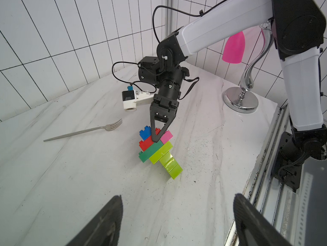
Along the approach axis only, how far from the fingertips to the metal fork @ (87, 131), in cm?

31.1 cm from the fingertips.

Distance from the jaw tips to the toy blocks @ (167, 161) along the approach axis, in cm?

Still 21.7 cm.

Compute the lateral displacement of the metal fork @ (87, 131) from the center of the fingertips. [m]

0.267 m left or so.

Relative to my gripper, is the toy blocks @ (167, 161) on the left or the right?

Going by the photo, left.

